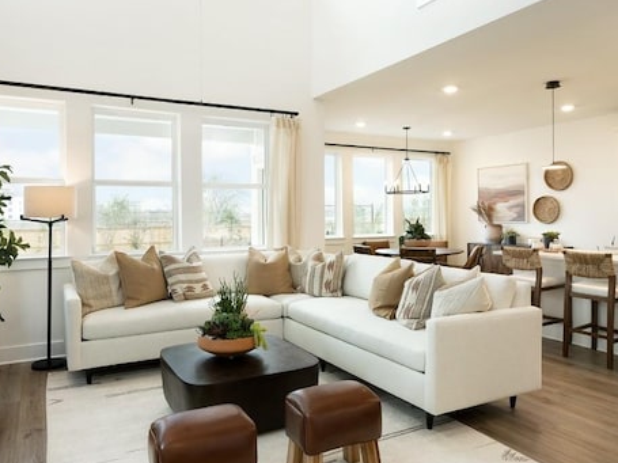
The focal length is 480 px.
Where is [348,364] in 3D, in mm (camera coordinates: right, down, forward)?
(284, 970, 3572)

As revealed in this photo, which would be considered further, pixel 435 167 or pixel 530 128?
pixel 435 167

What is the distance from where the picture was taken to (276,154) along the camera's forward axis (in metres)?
5.52

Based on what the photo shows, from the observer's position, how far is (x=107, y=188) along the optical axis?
478cm

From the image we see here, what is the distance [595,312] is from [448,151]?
5.35 meters

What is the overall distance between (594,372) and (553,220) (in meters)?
4.12

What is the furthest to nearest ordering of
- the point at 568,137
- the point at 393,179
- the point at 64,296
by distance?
the point at 393,179
the point at 568,137
the point at 64,296

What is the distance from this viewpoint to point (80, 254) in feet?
14.9

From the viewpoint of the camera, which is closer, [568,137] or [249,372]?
[249,372]

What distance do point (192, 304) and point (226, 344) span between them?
1440 millimetres

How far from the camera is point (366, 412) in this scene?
2.26 metres

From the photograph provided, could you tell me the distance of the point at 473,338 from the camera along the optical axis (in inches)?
115

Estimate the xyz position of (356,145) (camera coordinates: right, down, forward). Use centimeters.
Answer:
(81, -147, 831)

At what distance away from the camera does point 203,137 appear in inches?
208

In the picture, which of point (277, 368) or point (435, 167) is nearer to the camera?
point (277, 368)

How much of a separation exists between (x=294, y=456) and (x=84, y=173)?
3.45 metres

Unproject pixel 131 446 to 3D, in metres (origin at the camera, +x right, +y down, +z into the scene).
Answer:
(-0.99, 1.20, 2.69)

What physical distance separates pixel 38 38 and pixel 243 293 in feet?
10.6

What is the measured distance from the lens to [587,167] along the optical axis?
7128 mm

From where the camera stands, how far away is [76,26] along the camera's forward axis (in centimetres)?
448

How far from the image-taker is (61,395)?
136 inches

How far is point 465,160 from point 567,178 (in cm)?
211

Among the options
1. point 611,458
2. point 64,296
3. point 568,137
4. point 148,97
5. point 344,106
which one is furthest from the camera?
point 568,137
